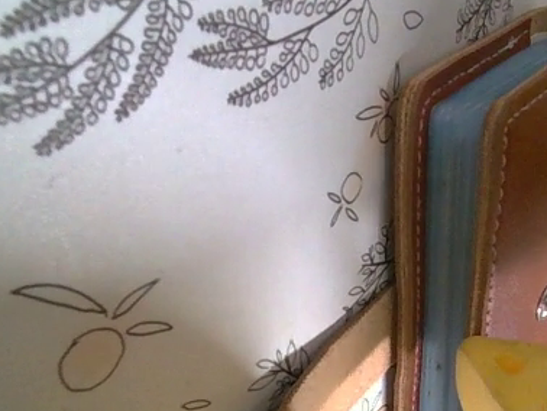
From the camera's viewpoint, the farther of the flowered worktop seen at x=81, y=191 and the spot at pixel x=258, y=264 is the spot at pixel x=258, y=264.
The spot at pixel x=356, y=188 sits 9.9cm from the camera.
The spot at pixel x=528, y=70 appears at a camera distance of 11.0cm.
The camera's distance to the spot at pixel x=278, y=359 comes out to 9.3cm.
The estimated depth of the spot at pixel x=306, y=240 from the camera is 9.1cm.
